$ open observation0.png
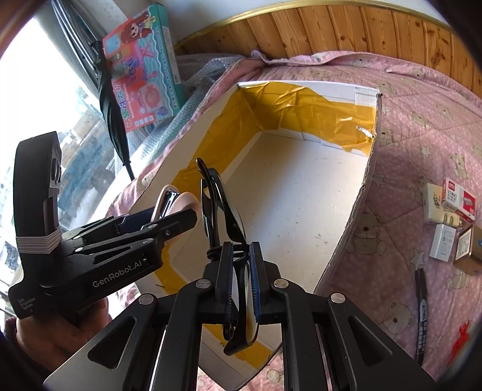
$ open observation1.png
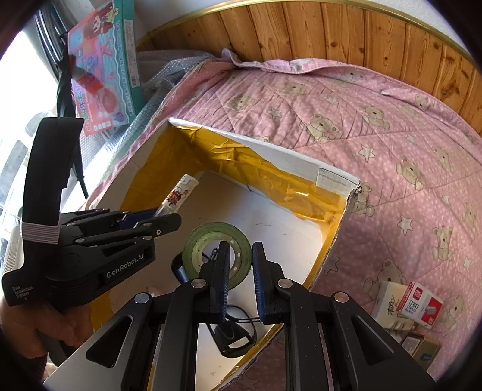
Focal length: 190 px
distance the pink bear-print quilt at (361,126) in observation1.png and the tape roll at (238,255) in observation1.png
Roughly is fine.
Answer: approximately 309 millimetres
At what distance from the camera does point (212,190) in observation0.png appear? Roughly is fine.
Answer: approximately 144 millimetres
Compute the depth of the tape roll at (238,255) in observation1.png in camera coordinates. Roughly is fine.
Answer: approximately 119 millimetres
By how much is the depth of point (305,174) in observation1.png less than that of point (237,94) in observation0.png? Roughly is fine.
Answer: 132 millimetres
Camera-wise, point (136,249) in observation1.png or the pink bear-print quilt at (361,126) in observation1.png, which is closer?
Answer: point (136,249) in observation1.png
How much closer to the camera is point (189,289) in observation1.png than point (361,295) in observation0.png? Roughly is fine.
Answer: 84 millimetres
